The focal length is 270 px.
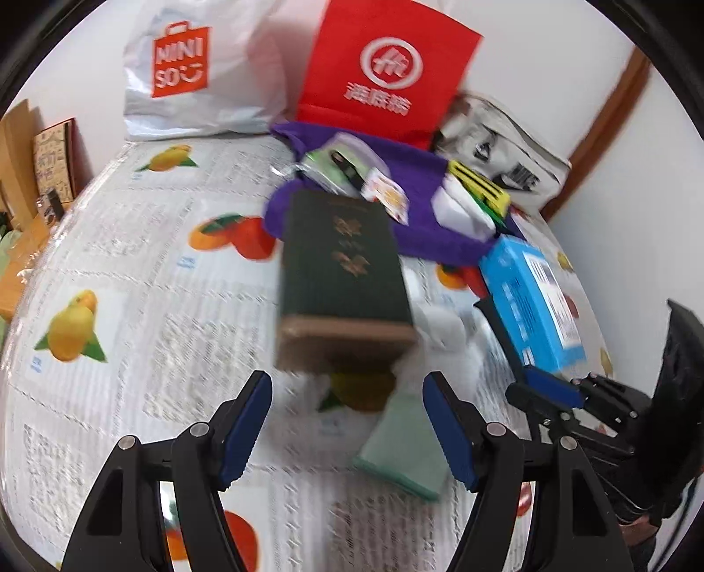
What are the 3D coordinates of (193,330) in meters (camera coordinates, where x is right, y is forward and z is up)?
(-0.109, 0.169, -0.017)

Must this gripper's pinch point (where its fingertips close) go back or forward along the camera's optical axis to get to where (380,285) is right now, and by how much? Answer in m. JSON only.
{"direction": "forward", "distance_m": 0.027}

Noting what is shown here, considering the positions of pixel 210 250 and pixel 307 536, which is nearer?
pixel 307 536

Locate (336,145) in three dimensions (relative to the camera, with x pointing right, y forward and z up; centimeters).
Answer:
(-1.3, 27.7, 18.7)

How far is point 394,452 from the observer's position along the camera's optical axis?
0.157 metres

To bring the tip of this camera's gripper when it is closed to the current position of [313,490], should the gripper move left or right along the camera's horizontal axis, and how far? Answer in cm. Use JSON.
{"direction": "left", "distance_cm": 2.1}

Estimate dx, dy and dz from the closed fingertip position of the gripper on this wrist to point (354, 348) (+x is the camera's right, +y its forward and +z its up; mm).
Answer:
(4, 19, 11)

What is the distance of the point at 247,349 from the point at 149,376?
0.243ft

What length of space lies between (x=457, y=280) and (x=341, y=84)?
0.321 meters

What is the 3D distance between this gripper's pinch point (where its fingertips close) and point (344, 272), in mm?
59

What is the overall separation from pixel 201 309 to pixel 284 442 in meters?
0.111

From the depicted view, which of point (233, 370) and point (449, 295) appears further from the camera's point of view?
point (449, 295)

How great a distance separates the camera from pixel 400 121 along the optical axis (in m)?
0.348

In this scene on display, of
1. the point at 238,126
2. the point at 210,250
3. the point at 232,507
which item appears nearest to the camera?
the point at 232,507

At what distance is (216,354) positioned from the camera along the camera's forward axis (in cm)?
16.6

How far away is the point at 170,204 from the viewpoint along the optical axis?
0.713ft

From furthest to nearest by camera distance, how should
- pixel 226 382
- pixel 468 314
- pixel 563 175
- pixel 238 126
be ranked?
1. pixel 563 175
2. pixel 238 126
3. pixel 468 314
4. pixel 226 382

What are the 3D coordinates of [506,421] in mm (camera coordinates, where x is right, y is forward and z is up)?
(148, 204, -108)

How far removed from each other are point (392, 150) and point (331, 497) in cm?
42.7

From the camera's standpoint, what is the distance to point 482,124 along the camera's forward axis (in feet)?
1.165

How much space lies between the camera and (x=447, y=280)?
0.274 m

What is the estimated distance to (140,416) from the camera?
0.125 m

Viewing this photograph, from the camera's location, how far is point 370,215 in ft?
0.623

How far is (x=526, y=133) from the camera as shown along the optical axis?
1.144 ft

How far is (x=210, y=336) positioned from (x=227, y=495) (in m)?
0.108

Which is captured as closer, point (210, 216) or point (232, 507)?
point (232, 507)

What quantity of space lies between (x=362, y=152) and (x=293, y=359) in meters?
0.264
